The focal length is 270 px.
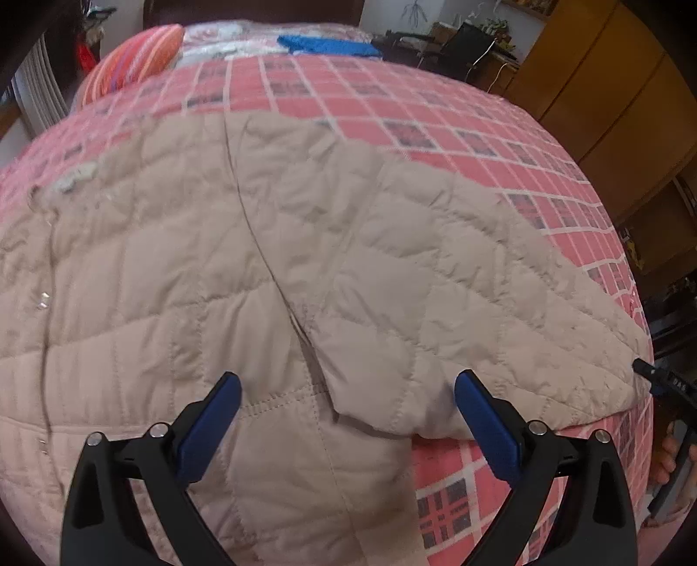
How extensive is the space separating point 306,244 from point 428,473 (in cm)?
15.4

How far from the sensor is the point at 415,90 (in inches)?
11.16

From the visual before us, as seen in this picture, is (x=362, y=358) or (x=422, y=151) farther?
(x=422, y=151)

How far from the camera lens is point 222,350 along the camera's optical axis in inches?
4.89

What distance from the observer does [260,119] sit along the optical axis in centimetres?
17.1

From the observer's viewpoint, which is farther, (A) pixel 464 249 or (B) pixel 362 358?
(A) pixel 464 249

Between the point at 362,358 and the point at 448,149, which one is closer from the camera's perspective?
the point at 362,358

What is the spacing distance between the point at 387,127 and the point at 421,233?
14.2 centimetres

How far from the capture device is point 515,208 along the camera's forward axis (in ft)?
0.735

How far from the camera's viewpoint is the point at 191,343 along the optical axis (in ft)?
0.394

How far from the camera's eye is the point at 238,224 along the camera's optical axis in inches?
5.77

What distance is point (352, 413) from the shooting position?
0.120m

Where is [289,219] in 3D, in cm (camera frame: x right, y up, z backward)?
(-3.6, 4.7, -15.5)

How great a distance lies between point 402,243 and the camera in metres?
0.159

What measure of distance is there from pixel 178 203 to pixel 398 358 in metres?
0.165

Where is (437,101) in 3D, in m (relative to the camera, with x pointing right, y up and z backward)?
(0.122, 0.268, -0.282)

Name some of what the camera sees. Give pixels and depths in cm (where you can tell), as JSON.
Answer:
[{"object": "beige quilted coat", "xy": [262, 270], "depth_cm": 14.3}, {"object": "striped pillow", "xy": [131, 57]}]

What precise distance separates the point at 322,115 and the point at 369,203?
0.427ft
